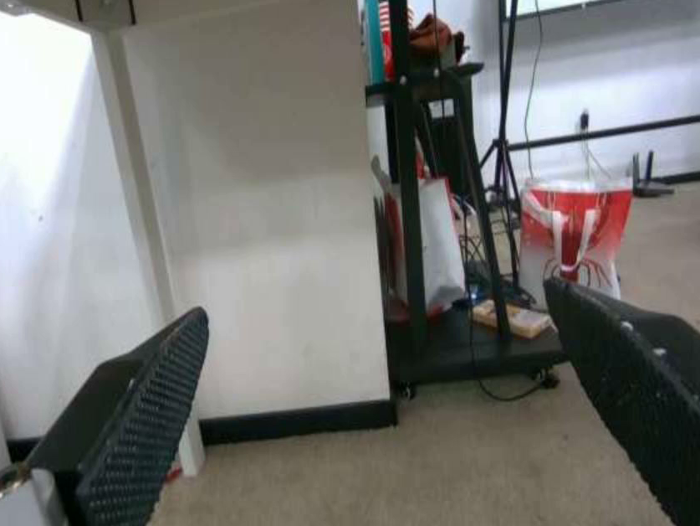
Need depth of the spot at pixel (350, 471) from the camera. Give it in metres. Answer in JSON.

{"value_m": 0.836}

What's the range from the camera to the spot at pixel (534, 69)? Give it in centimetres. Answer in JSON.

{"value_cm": 278.2}

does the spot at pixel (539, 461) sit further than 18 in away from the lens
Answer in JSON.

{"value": true}

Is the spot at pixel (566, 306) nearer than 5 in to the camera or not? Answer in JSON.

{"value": true}

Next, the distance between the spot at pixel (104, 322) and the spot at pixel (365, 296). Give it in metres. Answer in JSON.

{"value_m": 0.602}

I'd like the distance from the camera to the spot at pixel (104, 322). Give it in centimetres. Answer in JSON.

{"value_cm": 92.0}

